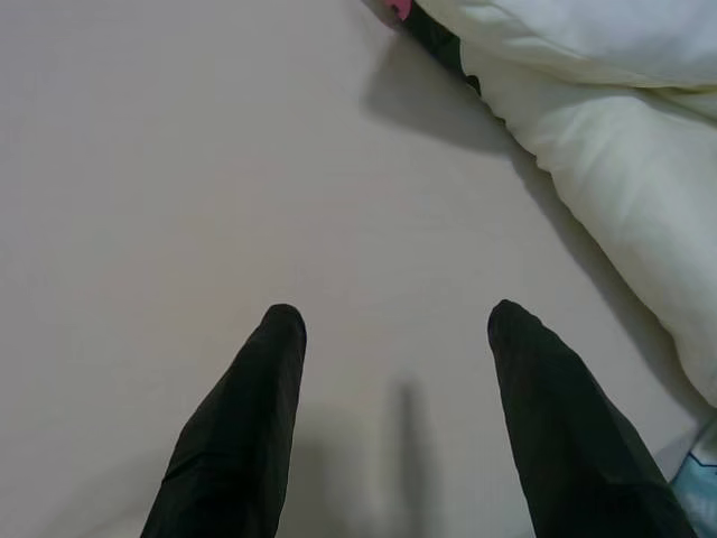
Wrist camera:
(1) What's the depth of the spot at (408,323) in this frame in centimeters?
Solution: About 21.0 cm.
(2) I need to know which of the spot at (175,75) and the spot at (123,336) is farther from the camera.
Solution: The spot at (175,75) is farther.
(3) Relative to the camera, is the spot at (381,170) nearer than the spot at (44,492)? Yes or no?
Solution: No
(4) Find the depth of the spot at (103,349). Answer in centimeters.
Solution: 19.3 cm or so.
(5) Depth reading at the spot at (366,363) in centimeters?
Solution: It's 19.9 cm away.
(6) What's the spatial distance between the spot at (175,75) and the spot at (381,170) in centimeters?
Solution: Around 15.0 cm.
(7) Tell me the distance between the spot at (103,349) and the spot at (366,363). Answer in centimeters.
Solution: Somewhere around 11.3 cm.
